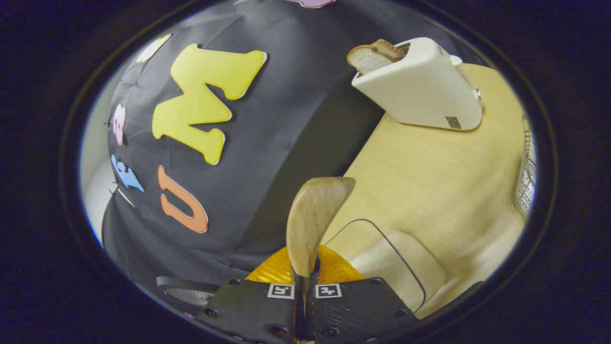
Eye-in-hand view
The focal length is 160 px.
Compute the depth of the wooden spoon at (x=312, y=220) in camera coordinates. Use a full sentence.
Relative to the camera, the wooden spoon at (x=312, y=220) sits at a depth of 8.4 centimeters.
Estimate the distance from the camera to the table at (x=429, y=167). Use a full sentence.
Looking through the camera, the table at (x=429, y=167) is about 21.3 centimeters away.
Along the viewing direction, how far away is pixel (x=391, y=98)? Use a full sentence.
The distance between the lens and pixel (x=391, y=98) is 22.3 centimeters.
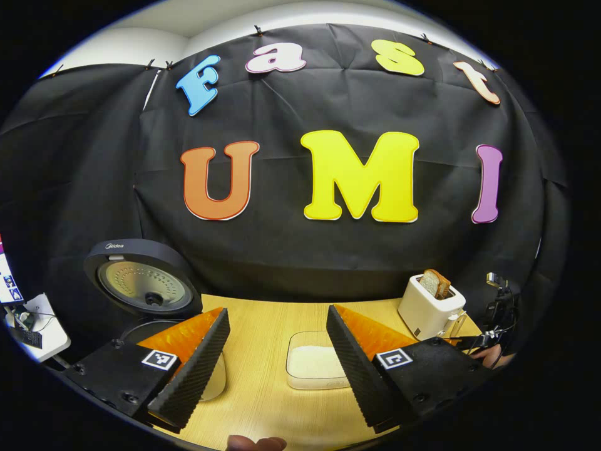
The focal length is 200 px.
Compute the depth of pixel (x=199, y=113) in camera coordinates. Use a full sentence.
Relative to the camera, pixel (x=199, y=113) sits at a depth of 57.7 centimeters.
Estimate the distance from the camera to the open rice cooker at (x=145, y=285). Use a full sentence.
Looking through the camera, the open rice cooker at (x=145, y=285) is about 26.9 centimeters away.
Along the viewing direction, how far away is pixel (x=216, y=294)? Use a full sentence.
The distance between the lens and pixel (x=216, y=294) is 67.0 centimeters.
